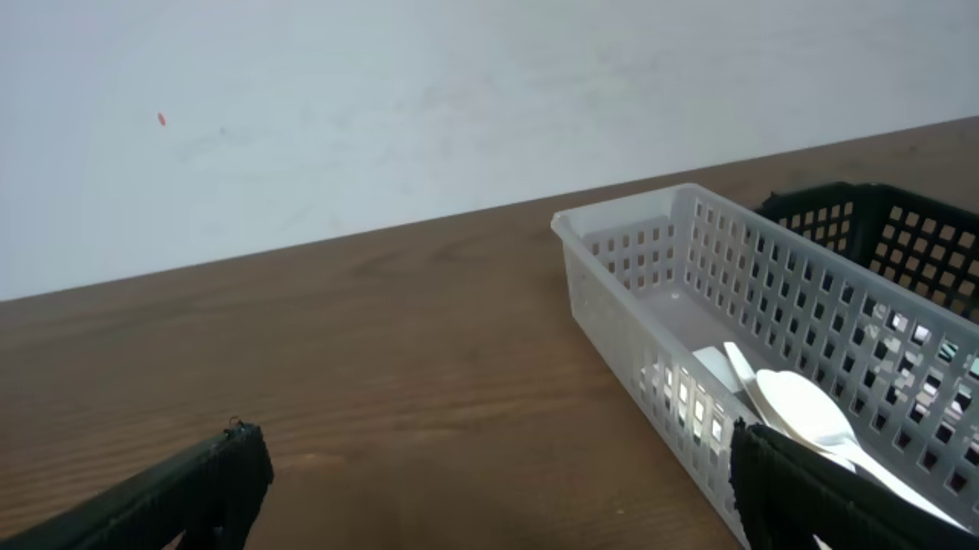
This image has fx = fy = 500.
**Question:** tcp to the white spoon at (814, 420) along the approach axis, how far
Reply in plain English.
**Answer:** 14.8 cm.

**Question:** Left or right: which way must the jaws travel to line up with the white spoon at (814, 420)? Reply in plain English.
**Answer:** The white spoon at (814, 420)? right.

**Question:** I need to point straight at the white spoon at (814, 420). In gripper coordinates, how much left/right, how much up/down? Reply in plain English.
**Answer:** It's 18.6 cm to the right and 12.8 cm down in the gripper's frame.

